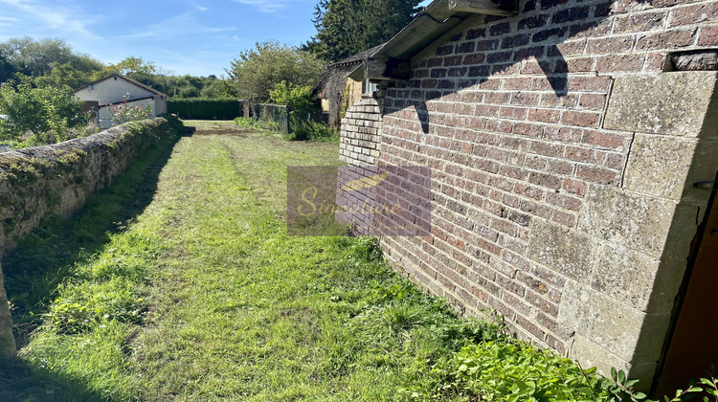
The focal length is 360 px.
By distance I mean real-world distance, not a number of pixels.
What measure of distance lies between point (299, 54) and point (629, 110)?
34.0 meters

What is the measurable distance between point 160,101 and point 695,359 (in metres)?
43.1

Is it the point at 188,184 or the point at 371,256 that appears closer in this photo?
the point at 371,256

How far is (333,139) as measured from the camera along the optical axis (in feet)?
65.4

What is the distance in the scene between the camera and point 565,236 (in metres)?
2.40

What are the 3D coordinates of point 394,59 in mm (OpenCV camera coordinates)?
(421, -1655, 4191)

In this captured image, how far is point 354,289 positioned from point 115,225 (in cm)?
461

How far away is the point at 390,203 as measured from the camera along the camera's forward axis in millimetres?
4684

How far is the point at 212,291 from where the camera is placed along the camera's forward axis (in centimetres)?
416

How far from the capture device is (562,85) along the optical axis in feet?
8.00

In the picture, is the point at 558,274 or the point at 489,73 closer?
the point at 558,274

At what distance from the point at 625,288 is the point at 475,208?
130 centimetres

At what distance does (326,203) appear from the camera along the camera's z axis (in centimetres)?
755

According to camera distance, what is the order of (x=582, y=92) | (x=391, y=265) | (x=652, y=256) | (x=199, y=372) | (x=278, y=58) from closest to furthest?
(x=652, y=256), (x=582, y=92), (x=199, y=372), (x=391, y=265), (x=278, y=58)

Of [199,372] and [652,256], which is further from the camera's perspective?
[199,372]

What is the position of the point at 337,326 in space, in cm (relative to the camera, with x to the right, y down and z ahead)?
(-21, 123, 350)

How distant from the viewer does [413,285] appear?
4121 mm

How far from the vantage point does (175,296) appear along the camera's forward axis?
406cm

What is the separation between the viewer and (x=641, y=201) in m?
2.00

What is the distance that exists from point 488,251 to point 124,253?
475 cm

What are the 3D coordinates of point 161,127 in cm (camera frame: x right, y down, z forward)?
(-1044, -387, 1889)

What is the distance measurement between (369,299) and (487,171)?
188 centimetres

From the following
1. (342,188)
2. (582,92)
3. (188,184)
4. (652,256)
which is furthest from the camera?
(188,184)
